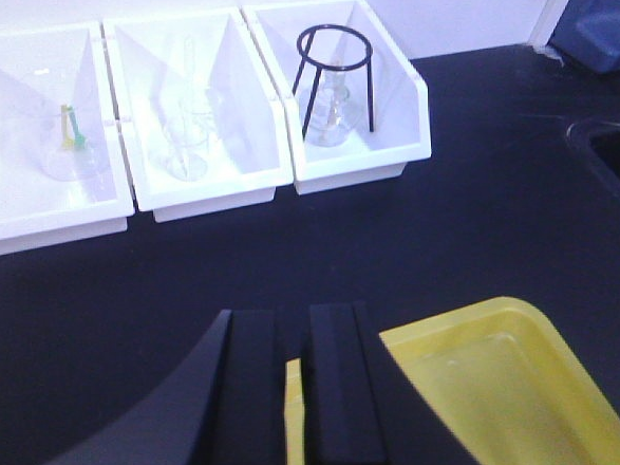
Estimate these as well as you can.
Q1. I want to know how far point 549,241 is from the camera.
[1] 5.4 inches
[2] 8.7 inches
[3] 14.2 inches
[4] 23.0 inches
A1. [4] 23.0 inches

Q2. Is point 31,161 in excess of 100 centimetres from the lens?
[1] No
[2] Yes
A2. [1] No

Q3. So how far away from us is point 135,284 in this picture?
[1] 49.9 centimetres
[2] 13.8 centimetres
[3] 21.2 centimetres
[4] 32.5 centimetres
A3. [1] 49.9 centimetres

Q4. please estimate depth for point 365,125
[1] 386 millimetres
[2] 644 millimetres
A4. [2] 644 millimetres

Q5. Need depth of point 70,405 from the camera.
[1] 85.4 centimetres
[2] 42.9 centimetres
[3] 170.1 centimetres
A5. [2] 42.9 centimetres

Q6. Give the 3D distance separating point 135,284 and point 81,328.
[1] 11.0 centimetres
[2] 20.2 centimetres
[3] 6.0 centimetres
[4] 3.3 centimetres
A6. [3] 6.0 centimetres

